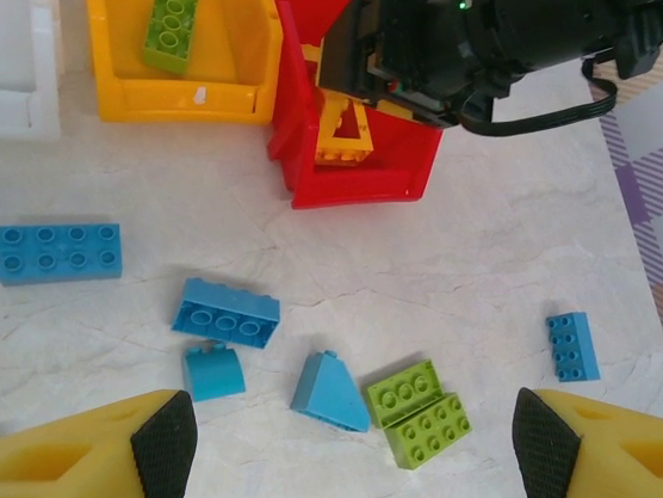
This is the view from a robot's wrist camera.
- Should the camera pan left to bring the small blue block seen at (572, 348) to the centre of the shot? Answer in JSON.
- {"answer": "no"}
- To make the small blue block seen at (572, 348) as far from the camera as the long blue brick seen at (60, 252), which way would the small blue block seen at (572, 348) need to move, away from the camera or toward the camera? Answer in JSON.
- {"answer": "toward the camera"}
- If the aim is to nudge the blue wedge seen at (330, 393) so it ends up nearer the long blue brick seen at (60, 252), should the gripper contact the blue wedge seen at (330, 393) on its right or left side from the camera's perspective? Answer in JSON.
- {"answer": "right"}
- If the image were displayed upside down on a monitor, which of the long blue brick seen at (60, 252) or the blue wedge seen at (330, 393) would a viewer see further up the screen? Answer in JSON.
- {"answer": "the blue wedge"}
- If two balls were rolled at equal speed straight from the camera, one to the small blue block seen at (572, 348) and one to the long blue brick seen at (60, 252), which object would be hit later, the small blue block seen at (572, 348) or the long blue brick seen at (60, 252)? Answer in JSON.
- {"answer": "the small blue block"}
